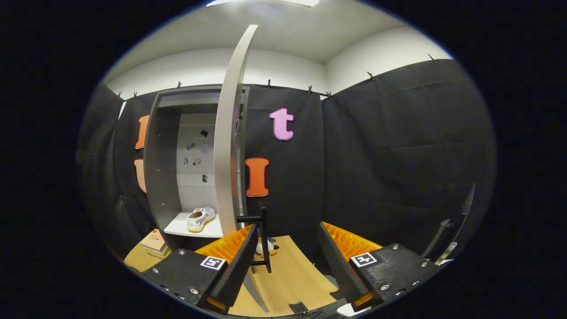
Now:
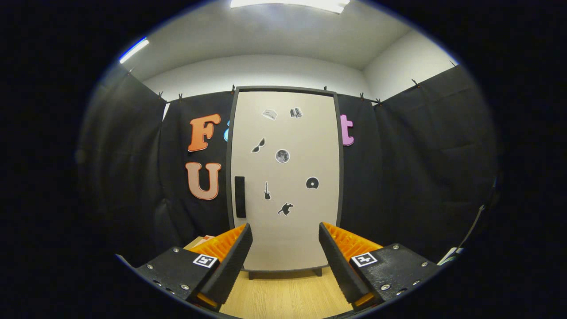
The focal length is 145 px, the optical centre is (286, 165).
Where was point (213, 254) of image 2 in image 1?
on the gripper
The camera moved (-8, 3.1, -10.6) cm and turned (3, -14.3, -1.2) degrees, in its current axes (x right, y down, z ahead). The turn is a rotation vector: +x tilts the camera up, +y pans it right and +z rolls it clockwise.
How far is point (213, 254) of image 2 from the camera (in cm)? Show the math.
In image 1: it moves with the camera, so can't triangulate
Estimated depth ≈ 8.3 cm
